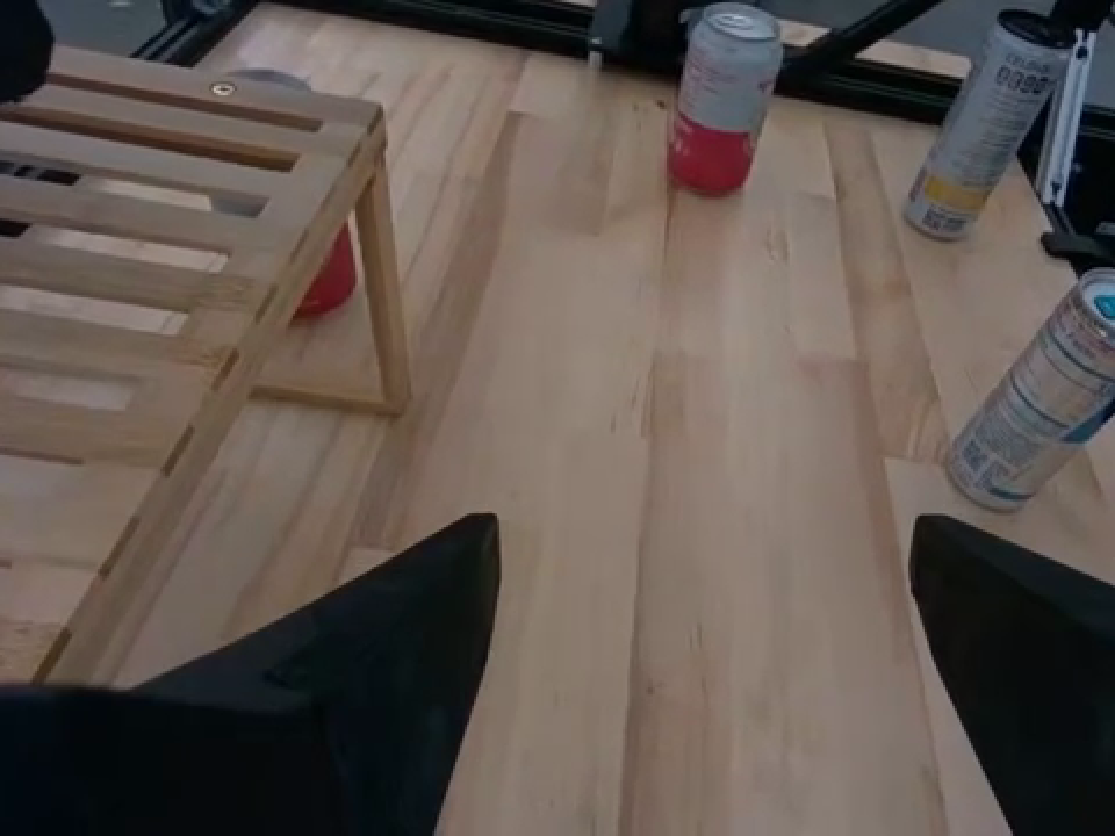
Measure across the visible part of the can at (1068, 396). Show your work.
Actual span ≈ 5.2 cm
Opposite edges: (1022, 351), (1100, 427)
Span in the image = √((1100 − 1022)² + (427 − 351)²) = 109 px
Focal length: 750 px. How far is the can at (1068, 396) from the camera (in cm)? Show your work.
Depth = focal length × actual span / span in the image = 750 × 5.2 / 109 = 35.8 cm
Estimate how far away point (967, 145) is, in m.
0.55
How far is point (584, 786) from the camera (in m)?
0.30
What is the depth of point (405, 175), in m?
0.55
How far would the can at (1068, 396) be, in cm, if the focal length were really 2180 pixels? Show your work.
Depth = focal length × actual span / span in the image = 2180 × 5.2 / 109 = 104.0 cm
